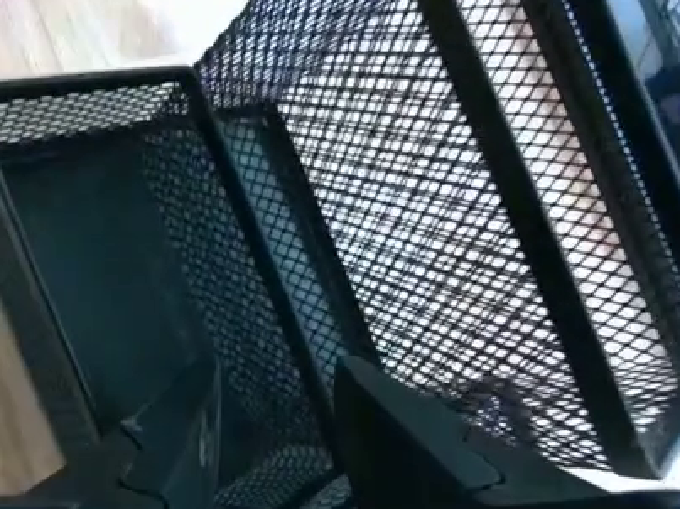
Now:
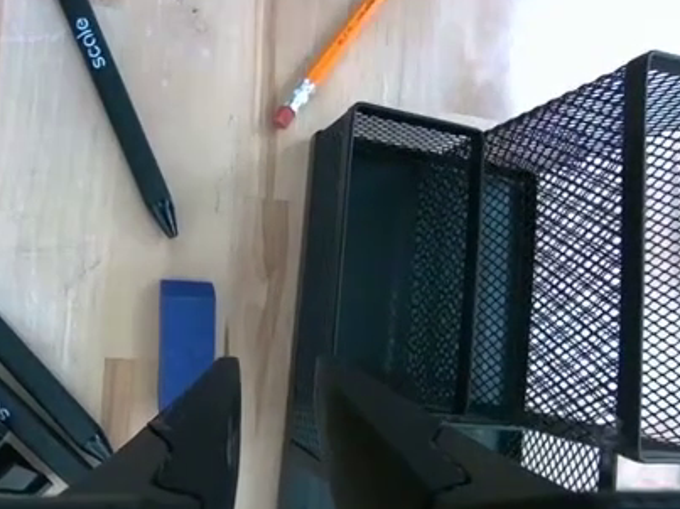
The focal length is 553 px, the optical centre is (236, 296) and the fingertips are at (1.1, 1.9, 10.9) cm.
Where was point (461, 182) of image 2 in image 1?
[195, 149]
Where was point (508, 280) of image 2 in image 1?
[305, 244]
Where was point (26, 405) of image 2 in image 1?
out of view
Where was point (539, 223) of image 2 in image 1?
[306, 161]
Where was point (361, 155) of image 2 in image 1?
[47, 163]
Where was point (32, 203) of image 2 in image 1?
out of view
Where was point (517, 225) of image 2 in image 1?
[282, 177]
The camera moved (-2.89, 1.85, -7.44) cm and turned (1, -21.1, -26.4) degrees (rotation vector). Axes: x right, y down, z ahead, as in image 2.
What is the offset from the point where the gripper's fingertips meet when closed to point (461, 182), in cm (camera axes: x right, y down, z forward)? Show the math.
In image 1: (195, 149)
Lens distortion: small
With the camera's turn undone = (195, 149) rotated by (-1, 21.1, 26.4) degrees = (470, 195)
Disparity in y = 195 - 182 = 13 px
Pixels from centre = 195 - 296 = -101 px
Depth = (focal length * move down - pixels from centre * move ahead) / disparity = (553 * 1.85 - (-101) * (-7.44)) / 13 = (1023.05 - 751.44) / 13 = 271.61 / 13 = 20.9 cm
Right of the camera = (x - centre x) * depth / focal length = (461 - 236) * 20.9 / 553 = 8.5 cm
Down from the camera = (y - centre y) * depth / focal length = (182 - 296) * 20.9 / 553 = -4.3 cm
From the fingertips = (right, down, depth) - fingertips = (8.5, -4.3, 20.9) - (1.1, 1.9, 10.9) = (7.4, -6.2, 10.0) cm
Is that point where the fingertips would close? no
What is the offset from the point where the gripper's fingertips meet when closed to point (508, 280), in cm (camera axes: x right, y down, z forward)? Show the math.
In image 1: (305, 244)
Lens distortion: small
With the camera's turn undone = (305, 244) rotated by (-1, 21.1, 26.4) degrees = (541, 339)
Disparity in y = 339 - 280 = 59 px
Pixels from centre = 339 - 296 = 43 px
Depth = (focal length * move down - pixels from centre * move ahead) / disparity = (553 * 1.85 - 43 * (-7.44)) / 59 = (1023.05 - (-319.92)) / 59 = 1342.97 / 59 = 22.8 cm
Right of the camera = (x - centre x) * depth / focal length = (508 - 236) * 22.8 / 553 = 11.2 cm
Down from the camera = (y - centre y) * depth / focal length = (280 - 296) * 22.8 / 553 = -0.7 cm
From the fingertips = (right, down, depth) - fingertips = (11.2, -0.7, 22.8) - (1.1, 1.9, 10.9) = (10.1, -2.6, 11.9) cm
Is that point where the fingertips would close? no
